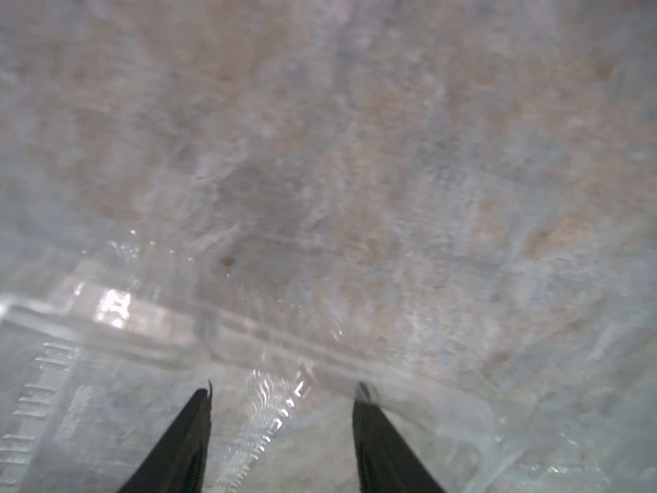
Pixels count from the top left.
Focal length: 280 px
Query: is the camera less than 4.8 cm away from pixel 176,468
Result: Nope.
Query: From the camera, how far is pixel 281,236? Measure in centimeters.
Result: 10.3
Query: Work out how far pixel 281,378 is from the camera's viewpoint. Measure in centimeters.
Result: 12.3
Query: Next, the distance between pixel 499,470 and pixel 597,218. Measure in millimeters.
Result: 157
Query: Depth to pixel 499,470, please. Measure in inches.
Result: 7.9
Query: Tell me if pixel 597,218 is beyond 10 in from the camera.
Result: Nope.
